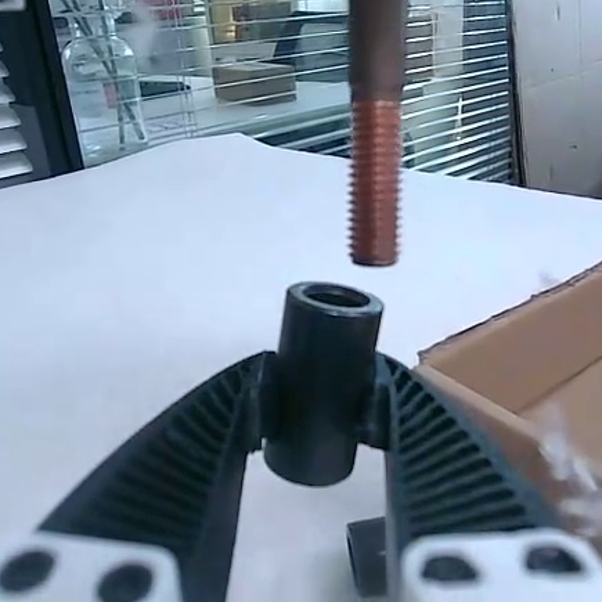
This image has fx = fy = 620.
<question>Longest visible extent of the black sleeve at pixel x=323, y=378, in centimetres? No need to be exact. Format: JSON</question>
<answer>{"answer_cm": 4}</answer>
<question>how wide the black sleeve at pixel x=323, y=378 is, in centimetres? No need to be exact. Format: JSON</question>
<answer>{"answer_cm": 2}</answer>
